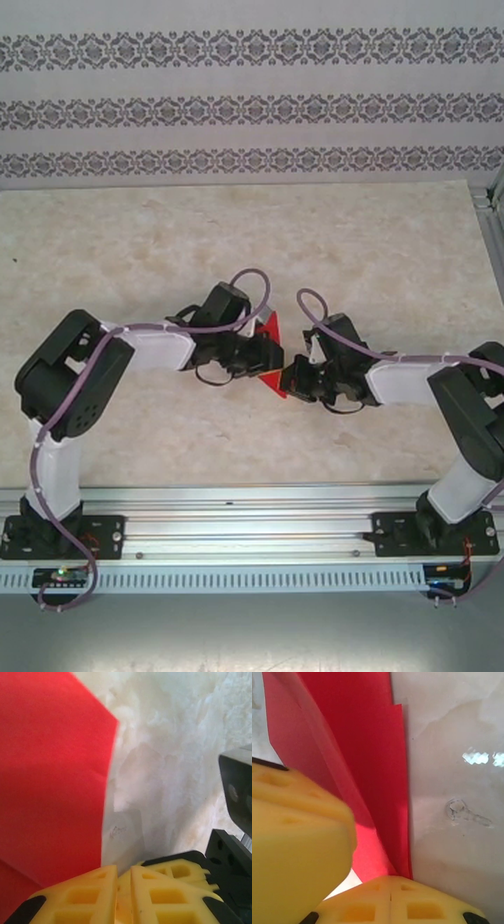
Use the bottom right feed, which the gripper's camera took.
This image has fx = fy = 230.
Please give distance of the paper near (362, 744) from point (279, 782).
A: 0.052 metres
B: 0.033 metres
B: 0.033 metres
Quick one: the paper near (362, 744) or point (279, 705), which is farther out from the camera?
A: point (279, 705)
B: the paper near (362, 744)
A: point (279, 705)
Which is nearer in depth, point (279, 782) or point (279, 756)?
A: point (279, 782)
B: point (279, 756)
A: point (279, 782)
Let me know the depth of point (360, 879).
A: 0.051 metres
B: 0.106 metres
B: 0.106 metres
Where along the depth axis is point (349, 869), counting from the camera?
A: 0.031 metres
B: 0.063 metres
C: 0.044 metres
B: 0.063 metres
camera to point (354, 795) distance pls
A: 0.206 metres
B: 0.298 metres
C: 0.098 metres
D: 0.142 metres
C: 0.098 metres
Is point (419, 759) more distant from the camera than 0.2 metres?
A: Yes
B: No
B: No
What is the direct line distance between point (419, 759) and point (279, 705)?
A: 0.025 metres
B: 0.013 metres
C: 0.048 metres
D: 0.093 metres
D: 0.093 metres
